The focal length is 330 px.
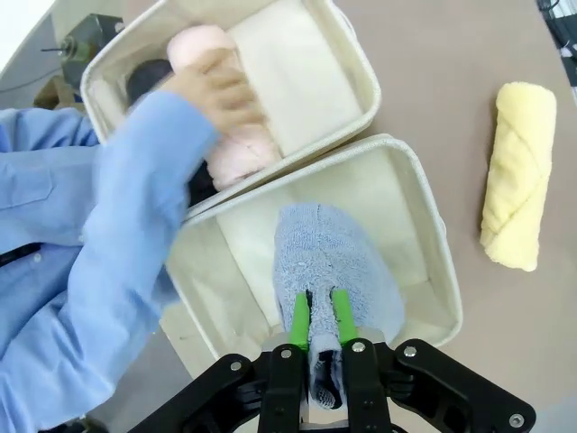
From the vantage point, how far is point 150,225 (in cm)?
26.6

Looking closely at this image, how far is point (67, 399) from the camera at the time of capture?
0.267 metres

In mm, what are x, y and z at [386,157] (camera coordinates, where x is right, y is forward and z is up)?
(124, 394, 80)

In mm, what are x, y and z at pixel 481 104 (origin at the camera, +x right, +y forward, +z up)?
(254, 356, 153)

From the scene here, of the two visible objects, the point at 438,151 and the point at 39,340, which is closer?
the point at 39,340

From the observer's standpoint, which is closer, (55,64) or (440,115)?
(440,115)

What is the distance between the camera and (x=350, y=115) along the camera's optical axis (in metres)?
0.395

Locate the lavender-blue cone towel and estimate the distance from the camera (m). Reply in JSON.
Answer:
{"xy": [335, 262], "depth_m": 0.176}

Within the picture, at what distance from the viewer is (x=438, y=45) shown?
0.350 meters

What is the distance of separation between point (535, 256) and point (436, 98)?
0.236m

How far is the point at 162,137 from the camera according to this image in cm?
25.7

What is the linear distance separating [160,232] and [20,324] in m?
0.246

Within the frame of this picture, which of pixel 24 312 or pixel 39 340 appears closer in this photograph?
pixel 39 340

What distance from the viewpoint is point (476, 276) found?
0.412 m

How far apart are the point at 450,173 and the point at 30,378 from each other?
22.41 inches

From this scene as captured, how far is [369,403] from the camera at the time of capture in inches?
3.05

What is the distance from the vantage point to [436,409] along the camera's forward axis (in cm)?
8.7

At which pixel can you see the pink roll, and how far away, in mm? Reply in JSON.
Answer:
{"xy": [236, 149], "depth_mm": 342}

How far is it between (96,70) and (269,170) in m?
0.242
